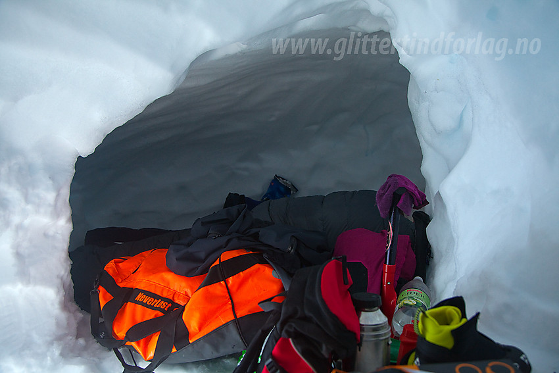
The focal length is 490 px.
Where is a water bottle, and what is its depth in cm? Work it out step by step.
Location: (410, 304)
Edge pixels: (394, 335), (422, 279)
Size in pixels = √((422 - 394)² + (335 - 279)²) = 63 px
Physical size ≈ 13.4 cm
Distance = focal length × physical size / size in pixels = 490 × 13.4 / 63 = 104.2 cm
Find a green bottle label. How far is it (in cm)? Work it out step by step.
Location: (413, 299)
Edge pixels: (396, 300), (429, 299)
Size in pixels = √((429 - 396)² + (300 - 299)²) = 33 px
Physical size ≈ 7.2 cm
Distance = focal length × physical size / size in pixels = 490 × 7.2 / 33 = 106.9 cm
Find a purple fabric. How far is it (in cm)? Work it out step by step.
Location: (375, 254)
Edge pixels: (337, 240), (415, 270)
Size in pixels = √((415 - 337)² + (270 - 240)²) = 84 px
Physical size ≈ 21.7 cm
Distance = focal length × physical size / size in pixels = 490 × 21.7 / 84 = 126.6 cm
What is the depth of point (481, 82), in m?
0.94
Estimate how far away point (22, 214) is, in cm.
100.1
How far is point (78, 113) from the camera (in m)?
1.01
